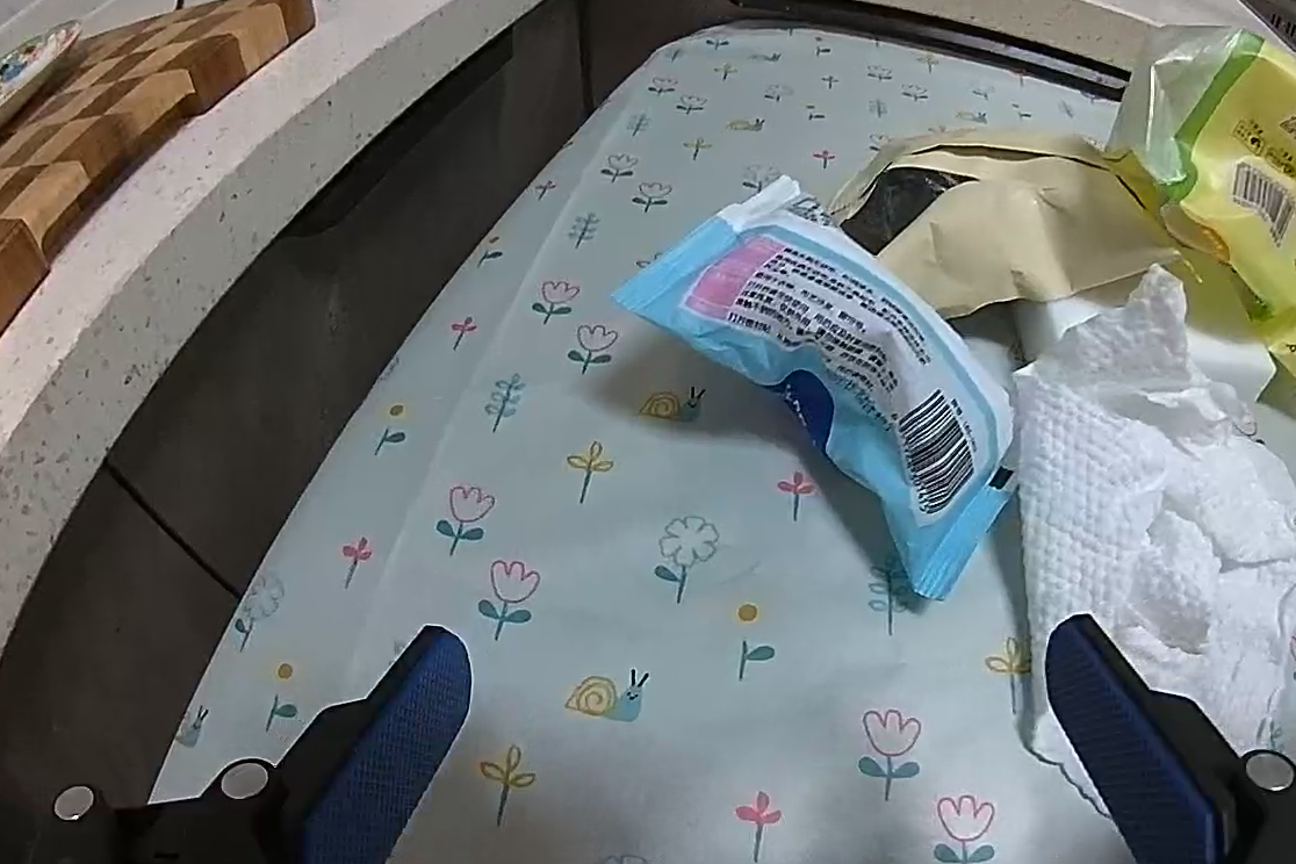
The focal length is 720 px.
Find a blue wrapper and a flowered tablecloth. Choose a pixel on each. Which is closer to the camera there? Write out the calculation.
Blue wrapper: at (843, 383), depth: about 18.8 cm
Flowered tablecloth: at (634, 825), depth: about 15.0 cm
Compare the depths: 15.0 < 18.8
Answer: flowered tablecloth
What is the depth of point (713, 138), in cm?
34.5
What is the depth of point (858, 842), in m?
0.149
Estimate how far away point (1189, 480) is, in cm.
19.1
